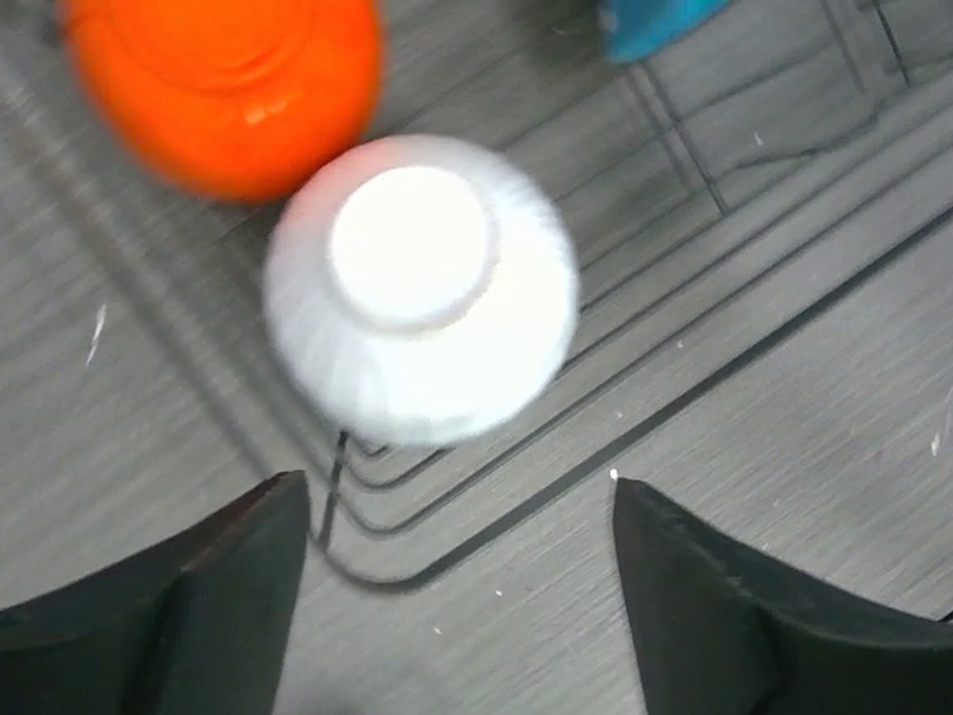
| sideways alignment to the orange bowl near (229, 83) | 70mm left. |
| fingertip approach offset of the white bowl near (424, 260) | 94mm. |
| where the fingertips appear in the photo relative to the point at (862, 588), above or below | Above. |
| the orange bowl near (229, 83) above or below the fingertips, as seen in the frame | Above. |
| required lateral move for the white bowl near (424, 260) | Left. |
